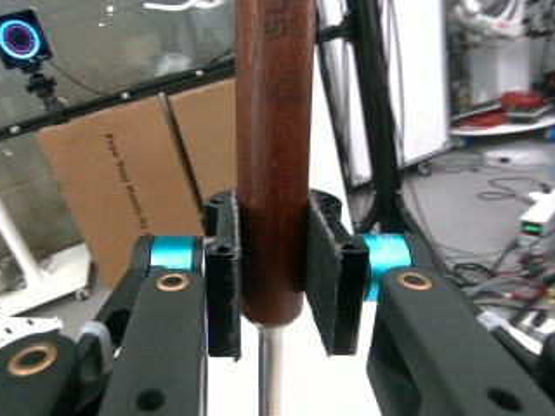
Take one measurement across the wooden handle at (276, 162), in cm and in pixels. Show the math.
Real size ≈ 1.7 cm
Opposite edges: (238, 162), (307, 162)
Size in the image = 307 - 238 = 69 px
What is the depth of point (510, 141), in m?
2.387
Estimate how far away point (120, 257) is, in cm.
216.5
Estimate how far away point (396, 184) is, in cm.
145.1
